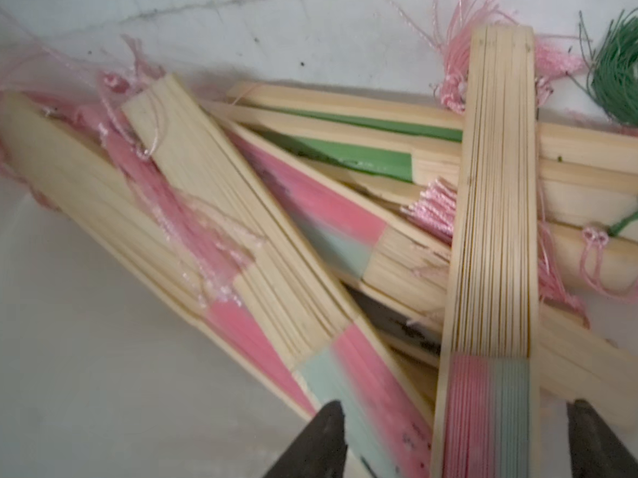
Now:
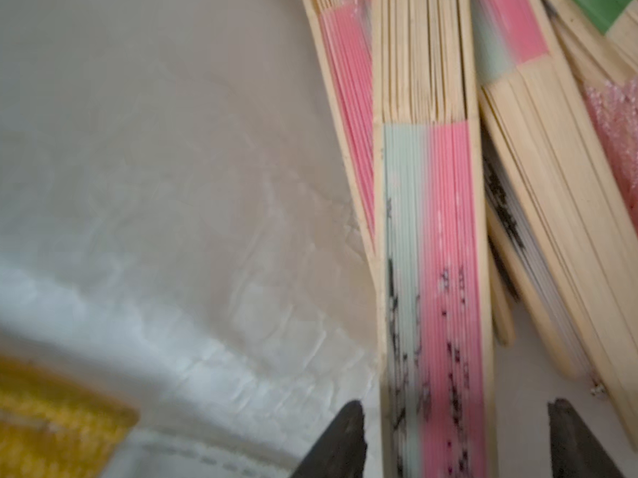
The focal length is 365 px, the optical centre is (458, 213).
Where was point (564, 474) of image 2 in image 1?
on the gripper
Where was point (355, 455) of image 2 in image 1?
on the gripper
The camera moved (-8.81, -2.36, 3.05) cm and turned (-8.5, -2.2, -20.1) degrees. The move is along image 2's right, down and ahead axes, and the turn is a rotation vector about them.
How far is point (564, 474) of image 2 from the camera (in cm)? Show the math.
Match in image 1: it moves with the camera, so can't triangulate
Depth by eye ≈ 8.2 cm
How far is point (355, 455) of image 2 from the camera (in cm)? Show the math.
Match in image 1: it moves with the camera, so can't triangulate
Depth by eye ≈ 8.5 cm
